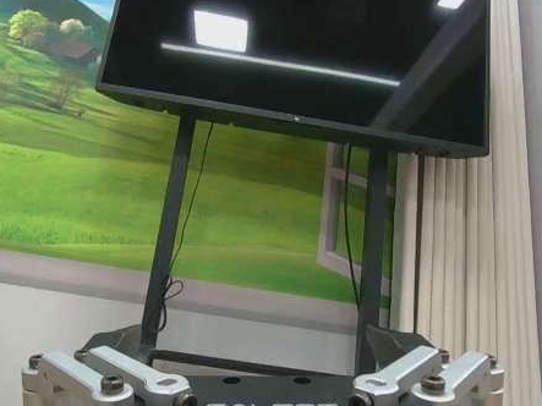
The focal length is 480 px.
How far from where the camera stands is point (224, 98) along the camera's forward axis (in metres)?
1.110

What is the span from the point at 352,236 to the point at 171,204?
0.509m

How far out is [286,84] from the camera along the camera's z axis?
114.4cm

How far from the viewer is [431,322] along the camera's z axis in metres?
1.156

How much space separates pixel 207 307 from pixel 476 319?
2.160 feet

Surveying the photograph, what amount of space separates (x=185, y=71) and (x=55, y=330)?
2.297 ft

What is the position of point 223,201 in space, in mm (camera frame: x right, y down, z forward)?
(-131, -4, 1288)

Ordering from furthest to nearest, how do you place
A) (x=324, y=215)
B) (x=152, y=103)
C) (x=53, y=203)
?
(x=324, y=215) → (x=53, y=203) → (x=152, y=103)

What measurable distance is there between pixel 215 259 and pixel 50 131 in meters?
0.566

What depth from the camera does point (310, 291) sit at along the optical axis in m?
1.264

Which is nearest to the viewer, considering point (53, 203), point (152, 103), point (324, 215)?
point (152, 103)

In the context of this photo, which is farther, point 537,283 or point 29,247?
point 537,283

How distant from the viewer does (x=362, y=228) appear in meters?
1.344

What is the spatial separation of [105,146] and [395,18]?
0.817m

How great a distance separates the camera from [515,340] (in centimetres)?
118.1

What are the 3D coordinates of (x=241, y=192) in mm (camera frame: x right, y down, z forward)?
(-82, -27, 1305)

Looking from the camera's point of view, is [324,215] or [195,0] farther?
[324,215]

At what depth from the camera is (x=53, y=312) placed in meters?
1.122

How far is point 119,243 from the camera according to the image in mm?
1203

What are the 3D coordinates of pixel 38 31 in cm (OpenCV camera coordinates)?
(-66.3, -49.1, 132.4)

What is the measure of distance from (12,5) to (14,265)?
2.496ft

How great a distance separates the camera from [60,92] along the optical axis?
50.63 inches
